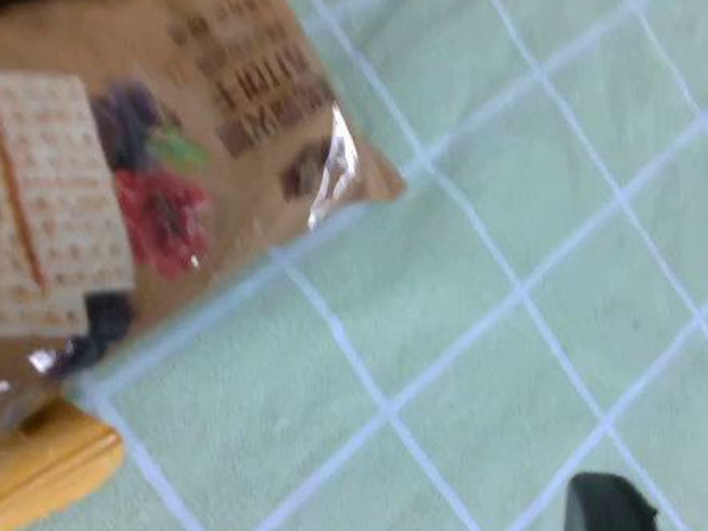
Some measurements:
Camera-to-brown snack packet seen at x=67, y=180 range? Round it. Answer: Approx. 15cm.
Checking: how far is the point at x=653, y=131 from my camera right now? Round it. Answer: Approx. 30cm.
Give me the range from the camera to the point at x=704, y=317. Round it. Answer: Approx. 28cm.
